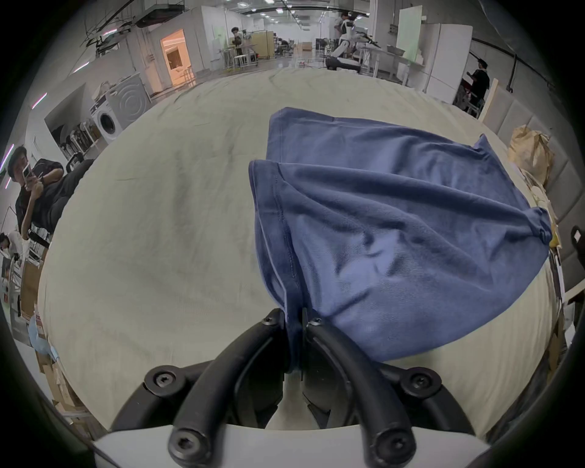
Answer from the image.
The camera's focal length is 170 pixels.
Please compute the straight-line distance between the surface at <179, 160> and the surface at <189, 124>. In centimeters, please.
About 14.9 cm
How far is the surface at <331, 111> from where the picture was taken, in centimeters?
About 25.7 cm
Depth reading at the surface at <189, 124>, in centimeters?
About 27.0 cm
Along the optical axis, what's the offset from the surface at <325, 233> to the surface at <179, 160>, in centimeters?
About 7.0 cm
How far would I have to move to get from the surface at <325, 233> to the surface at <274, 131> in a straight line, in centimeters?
About 17.0 cm
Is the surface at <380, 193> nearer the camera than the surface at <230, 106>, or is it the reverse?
The surface at <380, 193>
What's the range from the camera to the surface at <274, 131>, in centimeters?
About 21.1 cm
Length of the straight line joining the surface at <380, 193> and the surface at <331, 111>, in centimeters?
About 21.5 cm
